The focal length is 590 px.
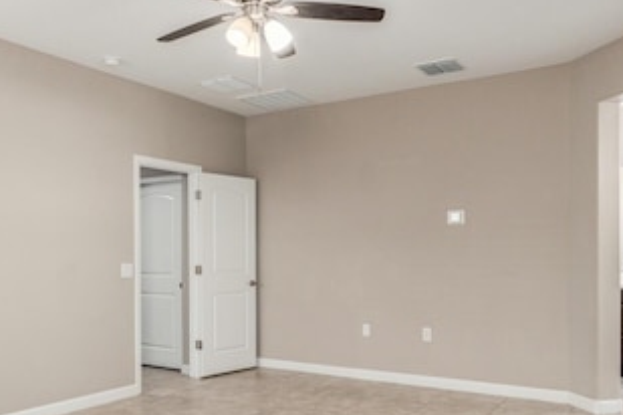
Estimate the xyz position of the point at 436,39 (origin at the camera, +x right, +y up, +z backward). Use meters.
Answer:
(0.88, 1.19, -4.50)

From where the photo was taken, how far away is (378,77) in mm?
5441

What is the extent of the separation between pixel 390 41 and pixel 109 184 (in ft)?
8.32

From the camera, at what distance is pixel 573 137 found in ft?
16.5

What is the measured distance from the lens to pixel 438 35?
4422 mm

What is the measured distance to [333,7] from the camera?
2.95 metres

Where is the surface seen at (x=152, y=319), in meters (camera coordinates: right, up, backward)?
(-1.77, -1.25, -6.38)

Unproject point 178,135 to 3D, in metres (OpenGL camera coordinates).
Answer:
(-1.30, 0.68, -5.75)

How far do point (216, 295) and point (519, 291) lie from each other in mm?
2845

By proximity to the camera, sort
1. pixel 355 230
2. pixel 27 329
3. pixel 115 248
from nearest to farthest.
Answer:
pixel 27 329 < pixel 115 248 < pixel 355 230

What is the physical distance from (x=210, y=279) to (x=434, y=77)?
2832 mm

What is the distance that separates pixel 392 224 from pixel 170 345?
8.75ft

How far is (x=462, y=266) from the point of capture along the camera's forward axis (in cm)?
546

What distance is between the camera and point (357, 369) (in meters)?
5.87

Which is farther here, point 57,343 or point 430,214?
point 430,214

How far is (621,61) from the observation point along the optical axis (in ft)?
14.9

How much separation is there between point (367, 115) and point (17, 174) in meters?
3.32

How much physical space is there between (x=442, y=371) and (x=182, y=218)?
117 inches

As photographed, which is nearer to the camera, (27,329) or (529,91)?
(27,329)

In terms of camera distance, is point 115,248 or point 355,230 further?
point 355,230

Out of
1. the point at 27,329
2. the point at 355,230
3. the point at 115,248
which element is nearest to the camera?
the point at 27,329

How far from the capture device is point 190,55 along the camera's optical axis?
4623 millimetres

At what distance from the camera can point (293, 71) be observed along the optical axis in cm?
518
